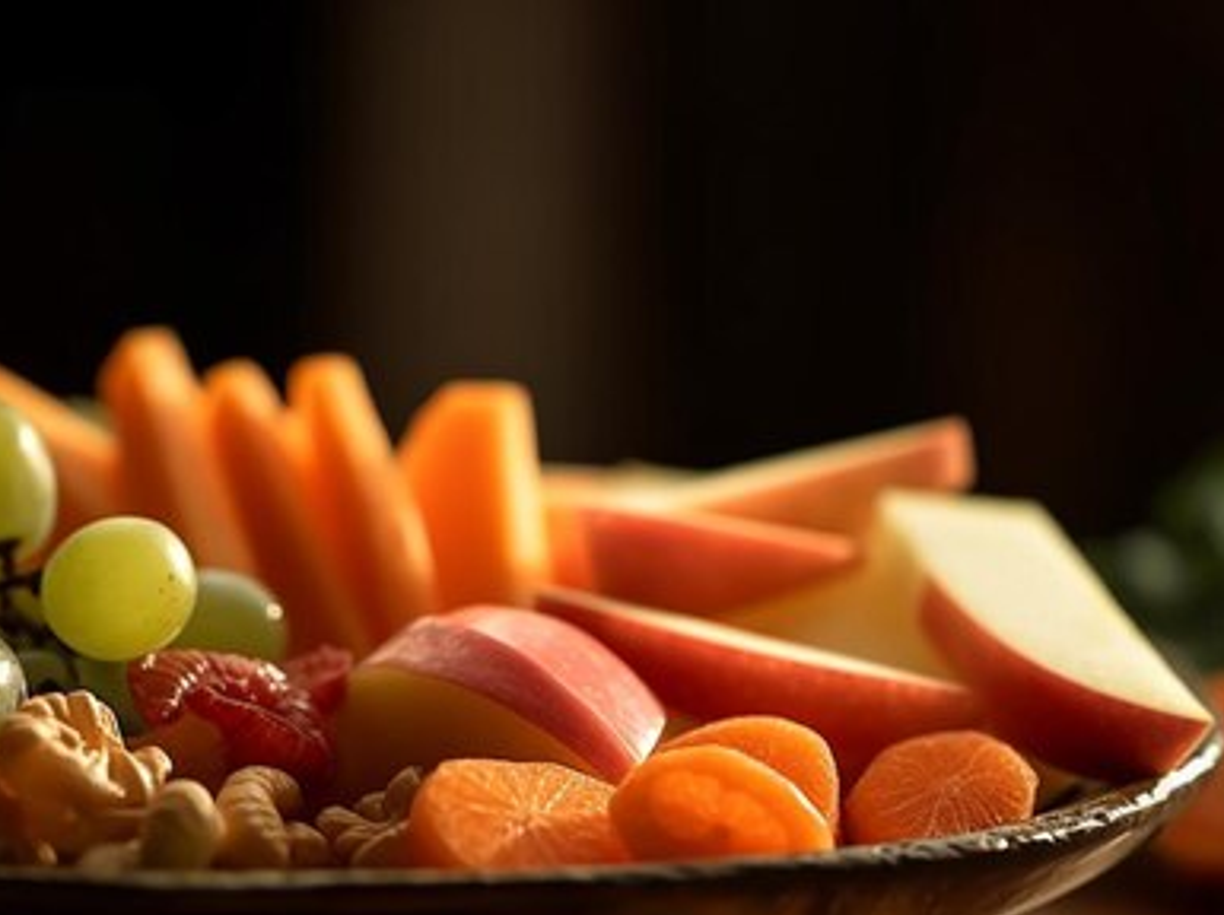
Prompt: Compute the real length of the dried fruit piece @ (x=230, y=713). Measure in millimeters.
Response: 27 millimetres

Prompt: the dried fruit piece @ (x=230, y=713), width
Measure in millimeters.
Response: 16 millimetres

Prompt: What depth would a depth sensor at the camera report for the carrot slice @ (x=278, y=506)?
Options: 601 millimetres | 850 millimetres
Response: 601 millimetres

